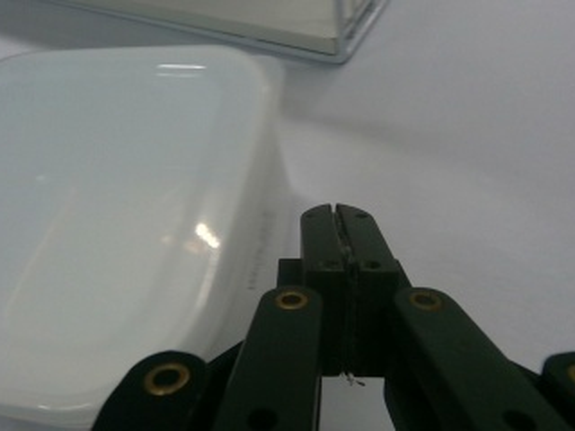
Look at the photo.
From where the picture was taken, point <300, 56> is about 8.6 inches away.
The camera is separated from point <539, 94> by 7.0 inches.
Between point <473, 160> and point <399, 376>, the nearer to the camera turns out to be point <399, 376>.
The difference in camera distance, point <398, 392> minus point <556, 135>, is -3.7 inches.
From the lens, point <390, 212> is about 6.4 inches away.
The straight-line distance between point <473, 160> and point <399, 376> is 4.9 inches.
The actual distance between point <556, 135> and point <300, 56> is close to 5.2 inches.
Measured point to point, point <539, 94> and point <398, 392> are 6.7 inches apart.
